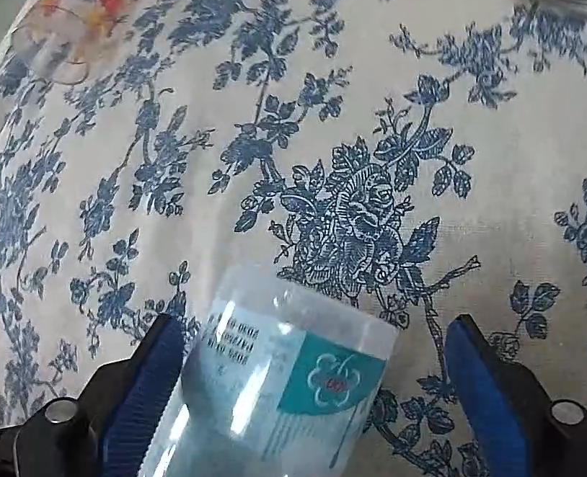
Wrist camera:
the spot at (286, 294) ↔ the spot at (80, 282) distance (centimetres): 14.8
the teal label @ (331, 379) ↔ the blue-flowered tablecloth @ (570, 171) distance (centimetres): 11.3
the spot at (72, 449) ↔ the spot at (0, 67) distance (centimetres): 45.4
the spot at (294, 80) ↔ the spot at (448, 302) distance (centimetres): 12.3
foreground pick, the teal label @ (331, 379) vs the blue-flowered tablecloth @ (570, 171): teal label
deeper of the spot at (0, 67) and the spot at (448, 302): spot at (0, 67)
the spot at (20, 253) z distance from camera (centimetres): 24.2
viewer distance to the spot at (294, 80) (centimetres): 19.9
